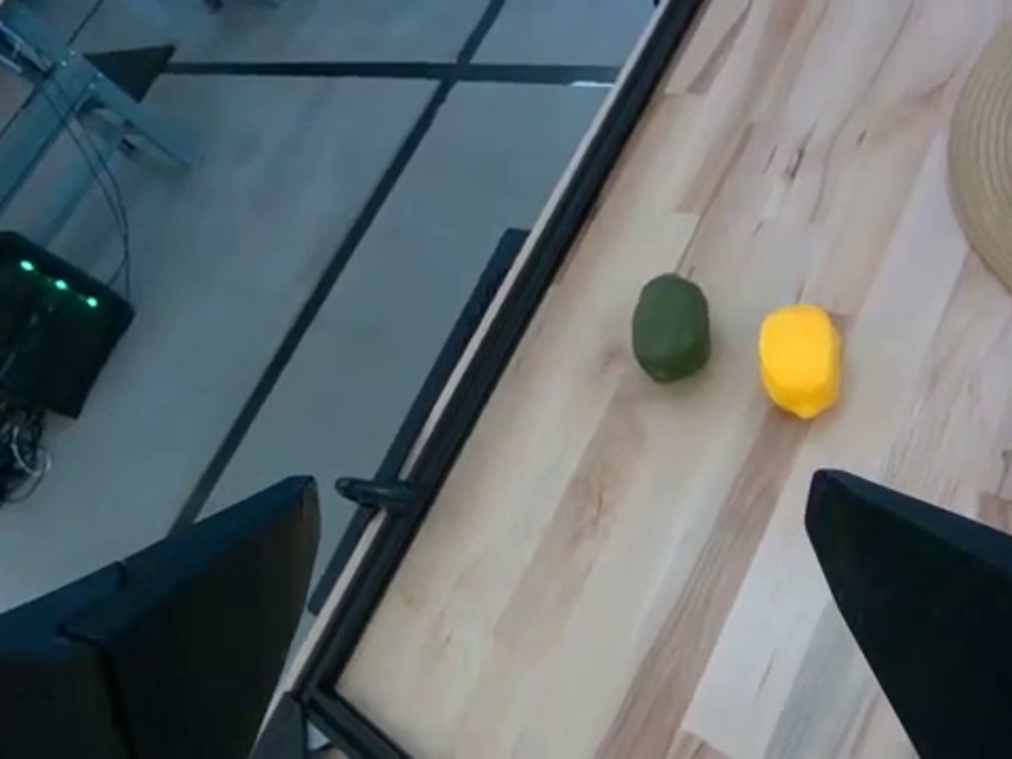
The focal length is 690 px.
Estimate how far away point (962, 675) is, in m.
0.076
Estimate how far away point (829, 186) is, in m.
0.480
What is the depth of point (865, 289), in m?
0.436
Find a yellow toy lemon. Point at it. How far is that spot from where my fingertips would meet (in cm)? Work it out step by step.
Where the fingertips would meet: at (563, 506), depth ≈ 11.0 cm
Yellow toy lemon: at (800, 336), depth ≈ 39.9 cm
Forward = object depth - fingertip depth = 39.9 - 11.0 = 28.9 cm
Right of the fingertips ≈ 16.6 cm
Down from the fingertips ≈ -4.9 cm
Total distance = sqrt(forward^2 + right^2 + down^2) = sqrt(28.9^2 + 16.6^2 + (-4.9)^2) = 33.7 cm
